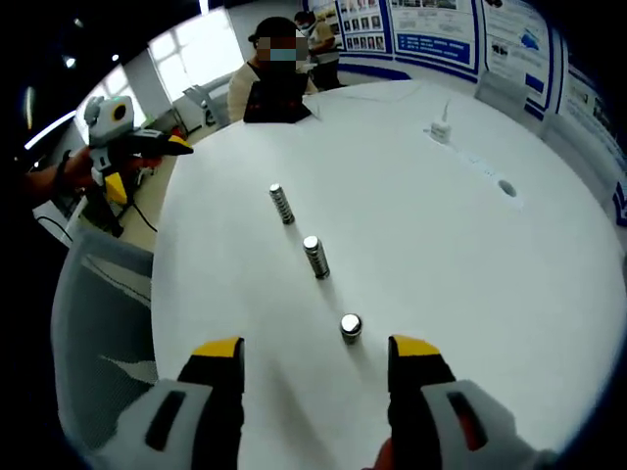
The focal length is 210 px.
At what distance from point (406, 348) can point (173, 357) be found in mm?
249

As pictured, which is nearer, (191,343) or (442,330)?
(442,330)

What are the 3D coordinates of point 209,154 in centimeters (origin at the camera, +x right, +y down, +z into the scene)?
(-29.0, -23.7, 46.3)

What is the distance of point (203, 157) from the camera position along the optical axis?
1.516 feet

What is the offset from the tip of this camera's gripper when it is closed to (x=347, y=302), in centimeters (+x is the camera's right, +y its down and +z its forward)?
(2.5, -0.5, 6.4)

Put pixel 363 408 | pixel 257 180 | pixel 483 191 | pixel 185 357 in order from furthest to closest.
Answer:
1. pixel 257 180
2. pixel 483 191
3. pixel 185 357
4. pixel 363 408

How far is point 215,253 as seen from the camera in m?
0.254

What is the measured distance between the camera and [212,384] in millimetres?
60

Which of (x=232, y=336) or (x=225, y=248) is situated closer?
(x=232, y=336)

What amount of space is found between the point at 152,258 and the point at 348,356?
0.354m

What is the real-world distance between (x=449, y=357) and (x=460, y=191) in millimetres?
227

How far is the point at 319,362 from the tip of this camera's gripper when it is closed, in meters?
0.056

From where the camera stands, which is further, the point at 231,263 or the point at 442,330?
the point at 231,263

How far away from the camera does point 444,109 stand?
43.1cm

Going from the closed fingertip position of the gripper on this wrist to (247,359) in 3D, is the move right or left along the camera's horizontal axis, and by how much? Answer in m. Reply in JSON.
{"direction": "left", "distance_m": 0.072}

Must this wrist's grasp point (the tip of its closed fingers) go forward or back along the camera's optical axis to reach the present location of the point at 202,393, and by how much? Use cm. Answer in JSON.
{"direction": "back", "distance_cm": 7.4}

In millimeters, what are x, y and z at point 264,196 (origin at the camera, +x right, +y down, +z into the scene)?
(-81, -70, 301)

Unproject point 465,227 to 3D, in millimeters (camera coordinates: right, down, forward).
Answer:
(185, -18, 208)

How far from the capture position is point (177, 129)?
2.961m

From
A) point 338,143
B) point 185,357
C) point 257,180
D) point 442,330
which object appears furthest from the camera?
point 338,143

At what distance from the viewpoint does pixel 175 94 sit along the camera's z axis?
254.6 centimetres

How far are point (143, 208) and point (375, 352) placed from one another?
3.026 meters

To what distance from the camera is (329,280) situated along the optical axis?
205mm

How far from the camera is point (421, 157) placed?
0.298m

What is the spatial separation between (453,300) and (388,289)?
7.0 cm

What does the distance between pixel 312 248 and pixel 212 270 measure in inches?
6.04

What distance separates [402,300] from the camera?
0.179 metres
